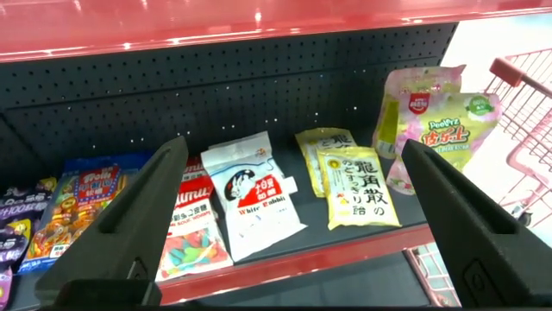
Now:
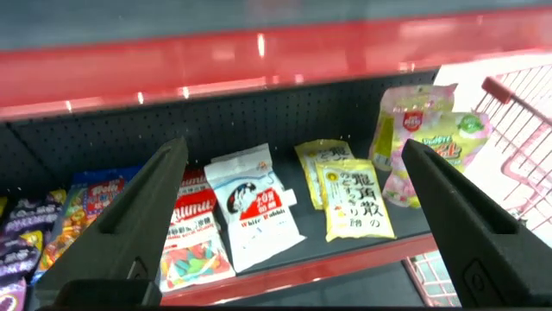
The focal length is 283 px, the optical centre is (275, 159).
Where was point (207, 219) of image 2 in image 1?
[203, 207]
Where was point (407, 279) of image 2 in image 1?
[409, 271]
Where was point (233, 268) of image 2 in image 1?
[230, 257]
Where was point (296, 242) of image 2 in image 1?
[296, 230]
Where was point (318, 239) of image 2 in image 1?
[320, 227]
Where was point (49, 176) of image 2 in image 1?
[39, 163]
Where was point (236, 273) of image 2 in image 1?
[234, 262]
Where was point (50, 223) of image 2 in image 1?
[39, 211]
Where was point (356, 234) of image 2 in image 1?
[360, 222]
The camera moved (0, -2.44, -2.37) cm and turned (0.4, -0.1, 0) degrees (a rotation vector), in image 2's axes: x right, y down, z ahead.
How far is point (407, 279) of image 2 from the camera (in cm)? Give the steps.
Match in image 1: (409, 271)
Lens distortion: small
Corrected for the turn = (409, 271) rotated by (-0.4, 0.1, 0) degrees = (410, 273)
Shift in y = 273 - 279 = -6 px, too small to triangulate
Estimated depth ≈ 87.7 cm
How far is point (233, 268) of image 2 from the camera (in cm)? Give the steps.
Match in image 1: (230, 257)
Lens distortion: small
Corrected for the turn = (230, 257) rotated by (-0.4, 0.1, 0) degrees = (230, 259)
Shift in y = 259 - 268 = -9 px, too small to triangulate
Estimated depth ≈ 51.1 cm
